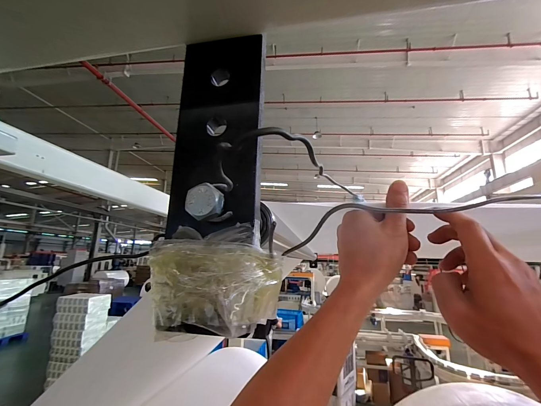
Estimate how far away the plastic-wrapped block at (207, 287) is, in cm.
19.2
